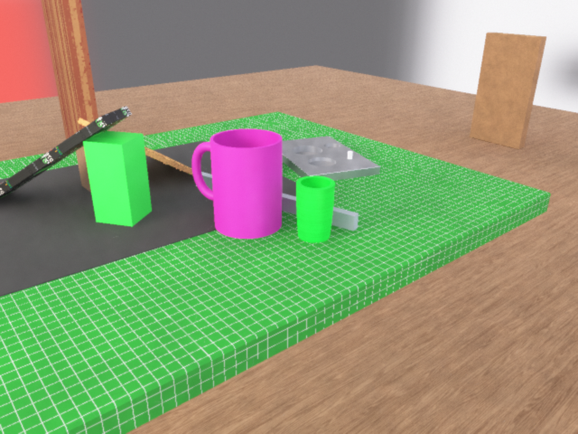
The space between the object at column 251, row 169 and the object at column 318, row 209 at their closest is 19 mm.
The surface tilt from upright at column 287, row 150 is 89 deg.
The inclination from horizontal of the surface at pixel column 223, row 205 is 90 deg.
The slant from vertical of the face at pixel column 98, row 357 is 90 deg.
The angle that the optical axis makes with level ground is 25 deg.
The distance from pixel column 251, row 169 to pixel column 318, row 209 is 77 mm.
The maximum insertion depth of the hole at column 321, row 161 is 5 mm.
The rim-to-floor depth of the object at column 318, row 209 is 57 mm.
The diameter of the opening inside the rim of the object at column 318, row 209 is 30 mm.
